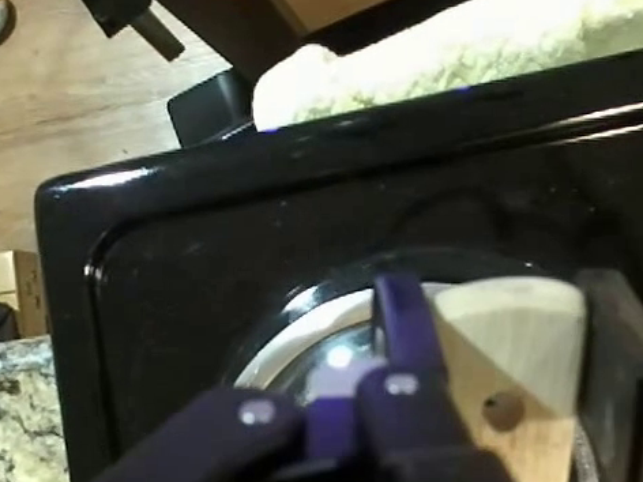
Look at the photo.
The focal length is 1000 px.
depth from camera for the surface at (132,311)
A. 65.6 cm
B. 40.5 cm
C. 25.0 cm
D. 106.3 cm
B
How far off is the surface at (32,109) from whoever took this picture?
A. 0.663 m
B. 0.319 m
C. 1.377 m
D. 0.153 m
C
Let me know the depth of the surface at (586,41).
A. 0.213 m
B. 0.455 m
B
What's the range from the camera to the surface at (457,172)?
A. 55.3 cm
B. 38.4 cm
B
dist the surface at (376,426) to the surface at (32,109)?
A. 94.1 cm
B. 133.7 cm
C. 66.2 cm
B
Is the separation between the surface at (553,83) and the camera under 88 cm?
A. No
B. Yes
B
